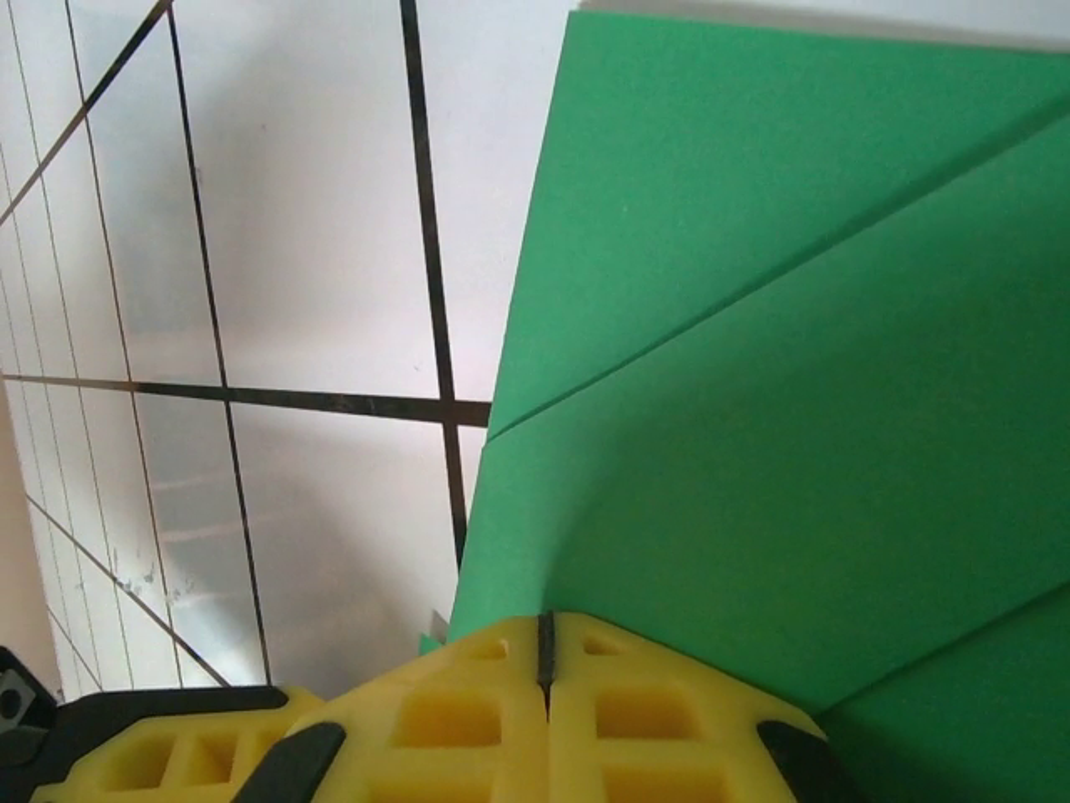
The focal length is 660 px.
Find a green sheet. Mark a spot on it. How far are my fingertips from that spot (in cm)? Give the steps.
Where the fingertips would meet: at (549, 652), depth ≈ 9.3 cm
Green sheet: at (778, 450), depth ≈ 6.5 cm
Forward = object depth - fingertip depth = 6.5 - 9.3 = -2.8 cm
Right of the fingertips ≈ 2.2 cm
Down from the fingertips ≈ -3.0 cm
Distance = sqrt(forward^2 + right^2 + down^2) = sqrt((-2.8)^2 + 2.2^2 + (-3.0)^2) = 4.7 cm
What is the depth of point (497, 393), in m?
0.09
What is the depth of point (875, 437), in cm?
5.8
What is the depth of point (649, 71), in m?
0.07
